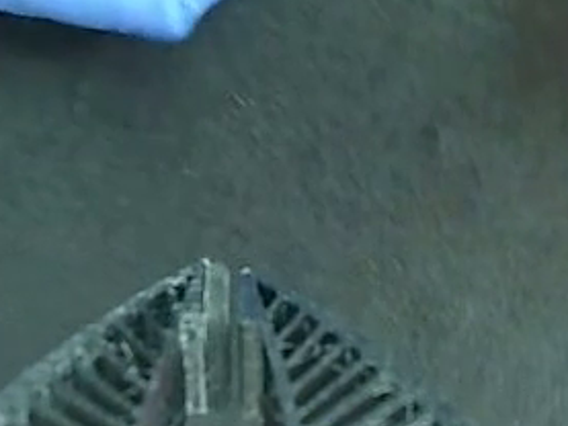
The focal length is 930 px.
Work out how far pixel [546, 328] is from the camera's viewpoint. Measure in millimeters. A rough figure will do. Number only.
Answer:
267
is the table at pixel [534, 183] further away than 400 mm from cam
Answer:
no
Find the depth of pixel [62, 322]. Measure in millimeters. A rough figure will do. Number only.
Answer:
255
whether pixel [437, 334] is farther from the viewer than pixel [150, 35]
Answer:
yes
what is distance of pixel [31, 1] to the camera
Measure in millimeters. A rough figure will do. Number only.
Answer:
224
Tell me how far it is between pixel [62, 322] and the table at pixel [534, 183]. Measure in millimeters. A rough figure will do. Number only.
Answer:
135
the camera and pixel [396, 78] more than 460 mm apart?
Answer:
no
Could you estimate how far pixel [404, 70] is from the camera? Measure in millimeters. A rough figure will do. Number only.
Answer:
249
